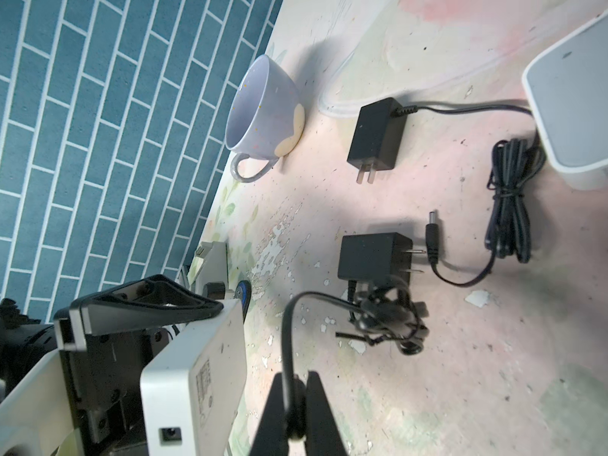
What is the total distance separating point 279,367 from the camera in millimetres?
277

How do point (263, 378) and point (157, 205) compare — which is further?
point (157, 205)

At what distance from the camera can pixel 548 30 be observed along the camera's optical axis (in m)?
0.167

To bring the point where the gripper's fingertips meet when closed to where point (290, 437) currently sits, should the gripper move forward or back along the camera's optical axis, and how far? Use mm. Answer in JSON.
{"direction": "back", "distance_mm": 21}

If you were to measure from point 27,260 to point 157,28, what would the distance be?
536mm

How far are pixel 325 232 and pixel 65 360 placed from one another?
228mm

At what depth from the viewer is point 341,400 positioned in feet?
0.684

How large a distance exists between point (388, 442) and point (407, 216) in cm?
15.1

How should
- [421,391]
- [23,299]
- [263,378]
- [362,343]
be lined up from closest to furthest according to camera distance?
[421,391] → [362,343] → [263,378] → [23,299]

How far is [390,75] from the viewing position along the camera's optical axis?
26.1 centimetres

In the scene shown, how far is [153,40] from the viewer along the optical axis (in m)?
0.523

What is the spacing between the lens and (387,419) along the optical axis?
0.581 ft

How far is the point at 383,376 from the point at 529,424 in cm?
8.2

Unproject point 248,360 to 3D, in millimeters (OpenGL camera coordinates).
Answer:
(-73, -164, -329)

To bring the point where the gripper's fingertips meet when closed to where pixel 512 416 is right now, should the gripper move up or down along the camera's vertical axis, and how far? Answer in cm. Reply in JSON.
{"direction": "down", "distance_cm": 3.6}

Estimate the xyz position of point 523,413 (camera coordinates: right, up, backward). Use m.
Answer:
(0.109, -0.086, -0.128)

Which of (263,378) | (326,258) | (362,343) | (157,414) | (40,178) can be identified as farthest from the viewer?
(40,178)

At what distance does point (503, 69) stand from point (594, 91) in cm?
7.1

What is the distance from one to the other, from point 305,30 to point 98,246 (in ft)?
2.033

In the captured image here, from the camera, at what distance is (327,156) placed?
1.003 feet

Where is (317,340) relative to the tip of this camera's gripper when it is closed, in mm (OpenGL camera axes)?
(18, -48, -152)

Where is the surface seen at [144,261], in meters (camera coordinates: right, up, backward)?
(-0.416, -0.083, -0.649)

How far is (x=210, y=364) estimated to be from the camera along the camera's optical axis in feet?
0.445

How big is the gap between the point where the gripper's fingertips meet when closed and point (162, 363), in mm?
68

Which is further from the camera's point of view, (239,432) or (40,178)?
(40,178)

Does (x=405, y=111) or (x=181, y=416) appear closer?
(x=181, y=416)

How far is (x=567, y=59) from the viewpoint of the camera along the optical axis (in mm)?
135
